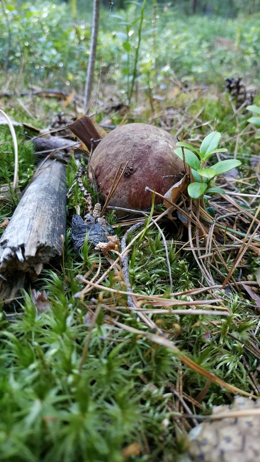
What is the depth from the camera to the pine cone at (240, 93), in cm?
42.1
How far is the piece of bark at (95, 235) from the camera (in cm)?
22.5
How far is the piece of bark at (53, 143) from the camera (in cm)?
32.0
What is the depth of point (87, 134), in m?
0.296
